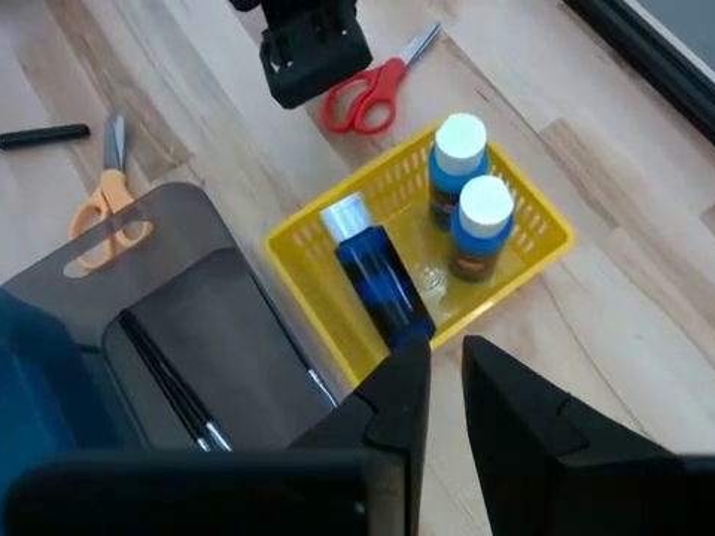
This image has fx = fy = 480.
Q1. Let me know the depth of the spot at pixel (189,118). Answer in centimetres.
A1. 40.0 cm or so.

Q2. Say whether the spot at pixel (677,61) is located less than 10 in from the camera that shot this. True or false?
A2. False.

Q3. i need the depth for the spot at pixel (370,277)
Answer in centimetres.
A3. Looks like 28.5 cm.

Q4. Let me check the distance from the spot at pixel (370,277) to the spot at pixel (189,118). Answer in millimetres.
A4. I get 221 mm.

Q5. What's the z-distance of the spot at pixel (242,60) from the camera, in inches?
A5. The depth is 16.2 in.

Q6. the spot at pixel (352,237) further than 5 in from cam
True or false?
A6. True.

